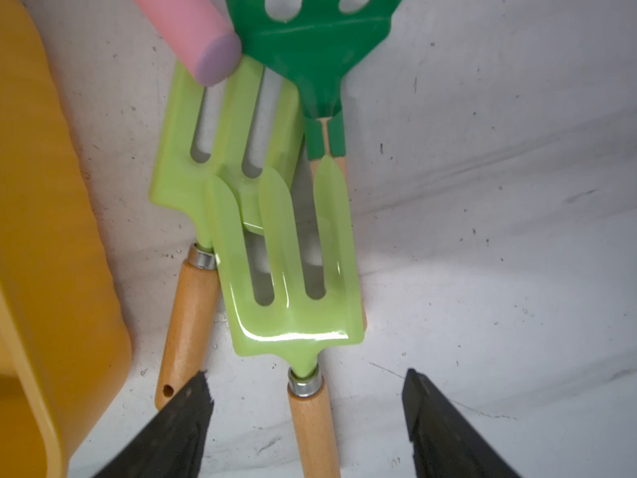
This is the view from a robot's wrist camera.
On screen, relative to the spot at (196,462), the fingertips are higher.
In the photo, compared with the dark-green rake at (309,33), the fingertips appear lower.
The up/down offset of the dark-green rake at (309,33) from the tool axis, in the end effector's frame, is 11 cm up.
